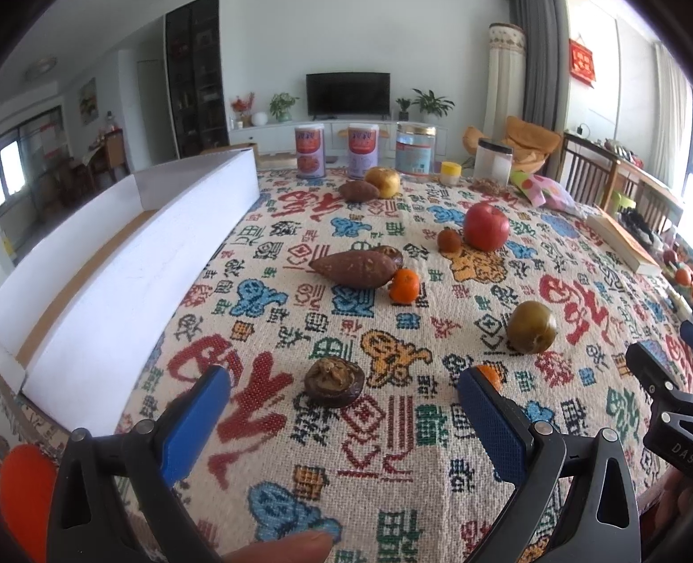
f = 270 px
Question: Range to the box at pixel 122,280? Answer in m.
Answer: About 0.168 m.

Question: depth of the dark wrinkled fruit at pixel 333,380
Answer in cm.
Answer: About 17.1 cm.

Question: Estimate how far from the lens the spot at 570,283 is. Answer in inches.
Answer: About 11.2 in.

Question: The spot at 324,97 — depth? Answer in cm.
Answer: About 237.9 cm.

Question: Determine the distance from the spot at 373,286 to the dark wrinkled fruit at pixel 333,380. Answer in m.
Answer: About 0.110 m.

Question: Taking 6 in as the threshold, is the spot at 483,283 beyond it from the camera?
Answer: Yes.

